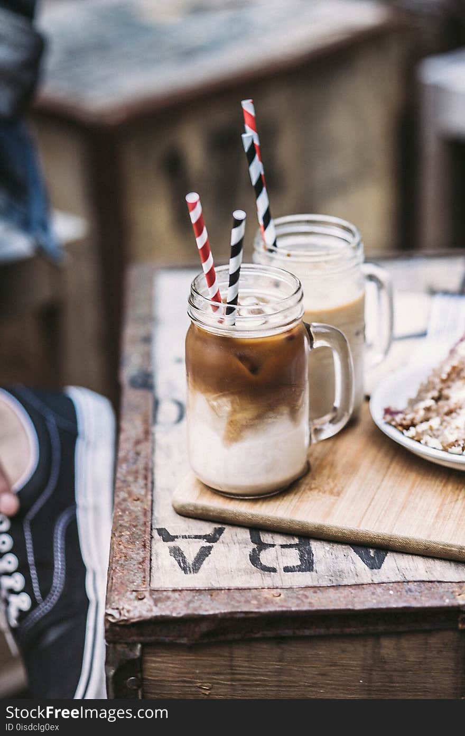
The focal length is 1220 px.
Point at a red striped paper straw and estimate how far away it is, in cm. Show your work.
Position in the image: (203, 244)
Edge pixels: (191, 191), (213, 307)
Size in pixels = sqrt((213 - 191)**2 + (307 - 191)**2) = 118 px
True size ~ 7.2 cm
Depth = focal length * true size / size in pixels = 1220 * 7.2 / 118 = 74.4 cm
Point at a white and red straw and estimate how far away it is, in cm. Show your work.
Position in the image: (257, 174)
Edge pixels: (245, 99), (270, 251)
Size in pixels = sqrt((270 - 245)**2 + (251 - 99)**2) = 154 px
True size ~ 9.8 cm
Depth = focal length * true size / size in pixels = 1220 * 9.8 / 154 = 77.6 cm
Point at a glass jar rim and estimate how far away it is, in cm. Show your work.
Position in the image: (248, 313)
Edge pixels: (187, 306), (302, 300)
Size in pixels = sqrt((302 - 187)**2 + (306 - 300)**2) = 115 px
True size ~ 7.1 cm
Depth = focal length * true size / size in pixels = 1220 * 7.1 / 115 = 75.3 cm
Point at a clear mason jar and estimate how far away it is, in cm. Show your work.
Position in the image: (256, 383)
Edge pixels: (251, 495), (260, 266)
Size in pixels = sqrt((260 - 251)**2 + (495 - 266)**2) = 229 px
True size ~ 14.4 cm
Depth = focal length * true size / size in pixels = 1220 * 14.4 / 229 = 76.7 cm
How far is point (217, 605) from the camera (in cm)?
72.0
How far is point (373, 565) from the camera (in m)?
0.746
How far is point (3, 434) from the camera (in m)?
1.015
